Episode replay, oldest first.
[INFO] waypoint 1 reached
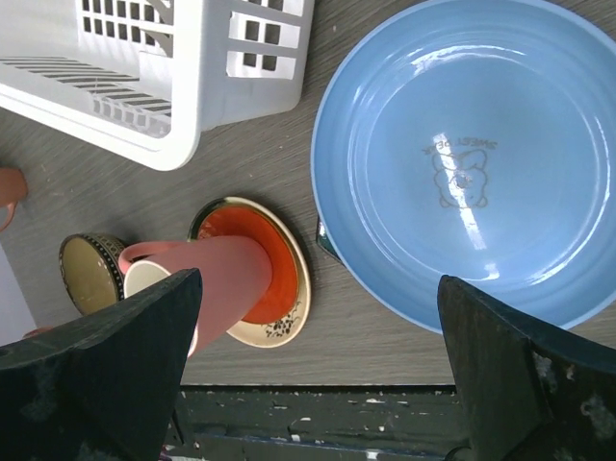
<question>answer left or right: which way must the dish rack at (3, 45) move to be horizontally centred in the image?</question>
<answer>Right</answer>
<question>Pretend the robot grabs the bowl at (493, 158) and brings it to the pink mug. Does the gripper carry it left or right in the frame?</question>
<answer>Left</answer>
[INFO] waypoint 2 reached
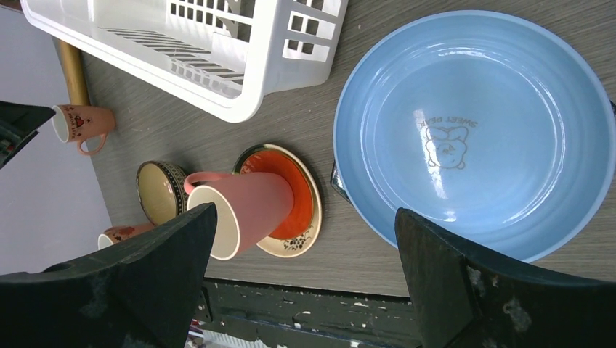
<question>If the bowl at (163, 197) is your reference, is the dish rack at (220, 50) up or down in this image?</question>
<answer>Up</answer>
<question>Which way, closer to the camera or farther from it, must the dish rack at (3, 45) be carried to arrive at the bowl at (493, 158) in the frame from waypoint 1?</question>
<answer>Closer</answer>
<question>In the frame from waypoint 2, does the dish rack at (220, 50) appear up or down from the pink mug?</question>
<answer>Up</answer>
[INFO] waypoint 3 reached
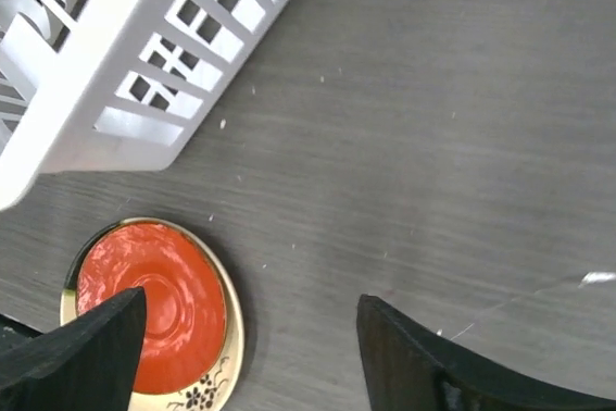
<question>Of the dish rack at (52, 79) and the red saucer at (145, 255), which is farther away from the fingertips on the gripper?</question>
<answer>The red saucer</answer>
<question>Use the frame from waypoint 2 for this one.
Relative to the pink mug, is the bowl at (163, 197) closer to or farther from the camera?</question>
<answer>Farther</answer>
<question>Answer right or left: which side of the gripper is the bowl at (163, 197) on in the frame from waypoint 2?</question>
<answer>Left</answer>
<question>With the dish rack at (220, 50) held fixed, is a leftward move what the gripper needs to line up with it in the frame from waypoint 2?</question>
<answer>Yes</answer>
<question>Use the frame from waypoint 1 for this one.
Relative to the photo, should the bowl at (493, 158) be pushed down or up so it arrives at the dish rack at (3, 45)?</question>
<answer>Up</answer>
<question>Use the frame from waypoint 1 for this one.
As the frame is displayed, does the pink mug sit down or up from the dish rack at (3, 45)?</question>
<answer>Down</answer>
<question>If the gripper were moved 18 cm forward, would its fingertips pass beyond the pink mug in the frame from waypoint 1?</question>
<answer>Yes</answer>
